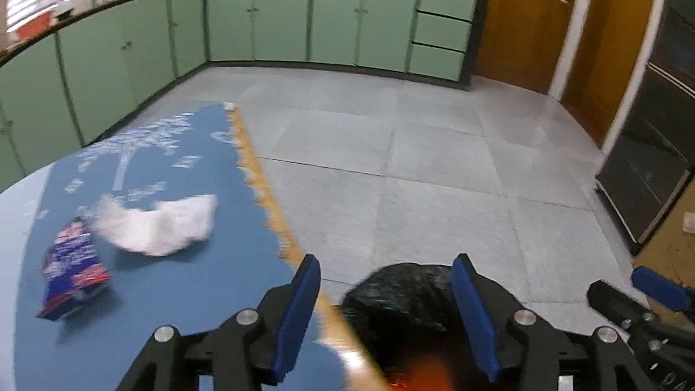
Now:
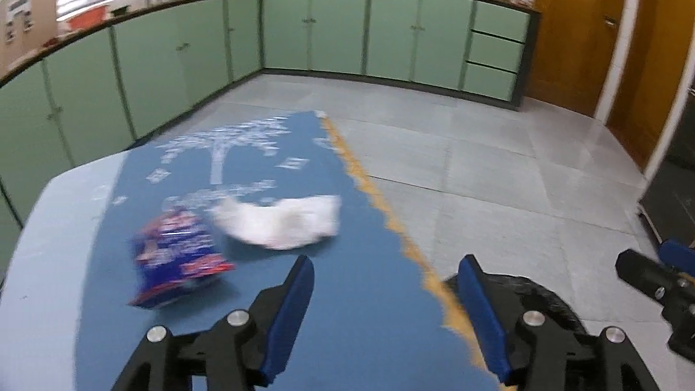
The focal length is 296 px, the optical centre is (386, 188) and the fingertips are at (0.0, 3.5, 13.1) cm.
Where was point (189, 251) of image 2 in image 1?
[76, 262]
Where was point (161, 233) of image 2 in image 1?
[55, 246]
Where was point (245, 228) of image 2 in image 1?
[129, 235]
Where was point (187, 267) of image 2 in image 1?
[76, 278]
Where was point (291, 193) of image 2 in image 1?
[176, 195]
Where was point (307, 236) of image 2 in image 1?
[177, 241]
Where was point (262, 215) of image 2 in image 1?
[145, 220]
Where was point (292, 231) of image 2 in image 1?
[165, 236]
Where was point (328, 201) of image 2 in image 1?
[205, 201]
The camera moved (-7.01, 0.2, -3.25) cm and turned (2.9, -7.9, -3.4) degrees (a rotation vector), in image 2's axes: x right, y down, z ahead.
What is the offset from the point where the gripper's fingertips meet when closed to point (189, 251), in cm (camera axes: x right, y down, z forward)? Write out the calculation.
Match in image 1: (76, 262)
Lens distortion: too large to triangulate
Estimated depth ≈ 17.8 cm
Right of the camera ≈ -14.5 cm
Down from the camera ≈ 4.6 cm
Offset = (right, down, depth) − fingertips = (-14.5, 4.6, 17.8) − (0.0, 3.5, 13.1) = (-14.5, 1.1, 4.7) cm
Between the fingers? no
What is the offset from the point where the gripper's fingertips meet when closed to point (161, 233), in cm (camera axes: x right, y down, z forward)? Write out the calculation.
Match in image 1: (55, 246)
Lens distortion: too large to triangulate
Estimated depth ≈ 17.5 cm
Right of the camera ≈ -17.3 cm
Down from the camera ≈ 3.4 cm
Offset = (right, down, depth) − fingertips = (-17.3, 3.4, 17.5) − (0.0, 3.5, 13.1) = (-17.3, -0.1, 4.4) cm
Between the fingers? no
